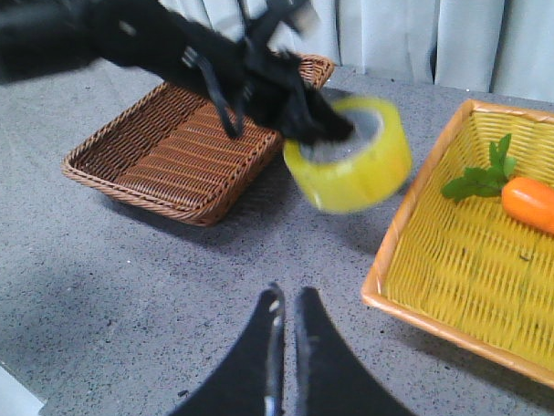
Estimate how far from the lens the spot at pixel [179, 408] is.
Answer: 68 mm
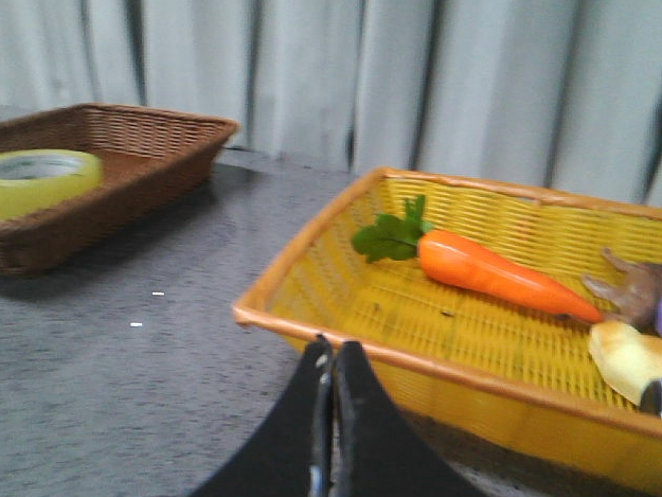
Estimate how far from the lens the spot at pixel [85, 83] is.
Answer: 803 mm
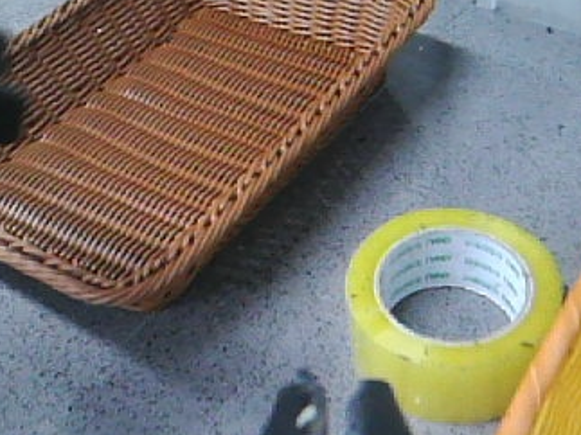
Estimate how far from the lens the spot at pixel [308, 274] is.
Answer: 529 mm
